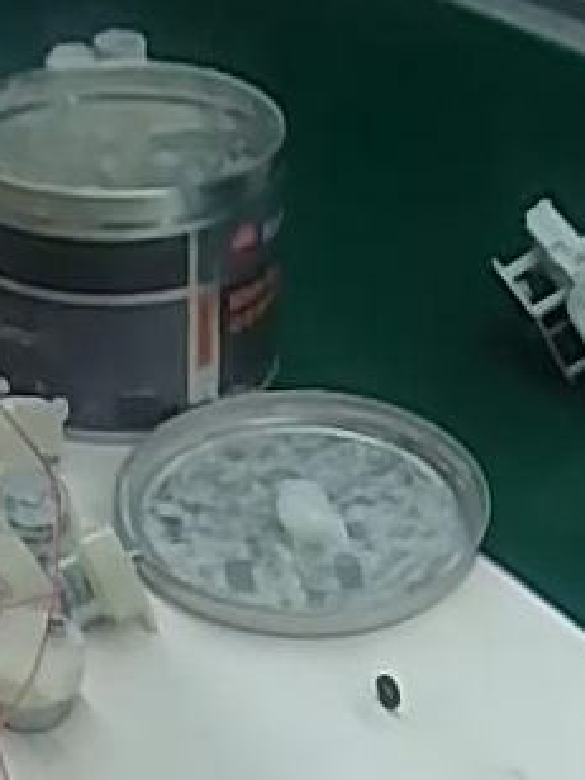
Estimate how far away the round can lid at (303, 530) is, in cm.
52.3
